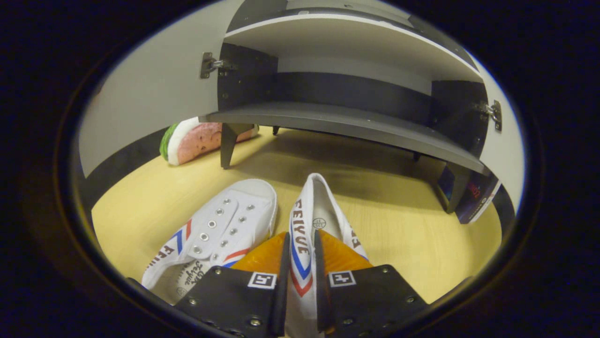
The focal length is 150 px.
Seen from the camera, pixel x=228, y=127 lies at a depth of 233 millimetres.
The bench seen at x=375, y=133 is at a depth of 148 millimetres.
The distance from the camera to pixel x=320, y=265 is 82 millimetres.
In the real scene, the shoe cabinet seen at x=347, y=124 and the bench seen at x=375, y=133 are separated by 34 millimetres, point to point.
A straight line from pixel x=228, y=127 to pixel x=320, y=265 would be 262 millimetres long.
